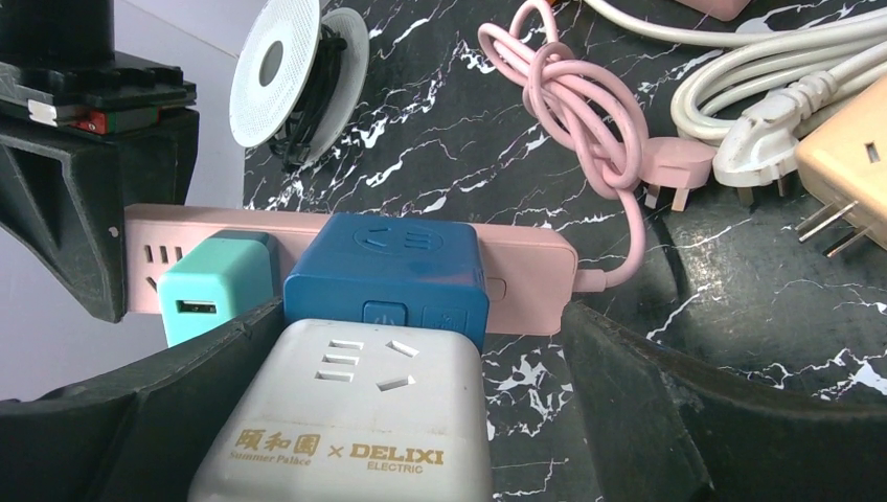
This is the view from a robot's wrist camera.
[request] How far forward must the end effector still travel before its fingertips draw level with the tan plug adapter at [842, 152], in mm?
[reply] Still 54 mm.
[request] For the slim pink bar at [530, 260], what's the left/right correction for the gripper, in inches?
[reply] It comes to 1.6 in right.
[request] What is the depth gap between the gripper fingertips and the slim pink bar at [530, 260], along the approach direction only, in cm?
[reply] That'd be 3.6 cm.
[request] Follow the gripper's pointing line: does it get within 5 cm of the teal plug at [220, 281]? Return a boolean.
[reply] False
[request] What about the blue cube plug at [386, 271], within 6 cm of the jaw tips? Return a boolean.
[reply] True
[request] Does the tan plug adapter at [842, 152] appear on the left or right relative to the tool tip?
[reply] I'm going with right.
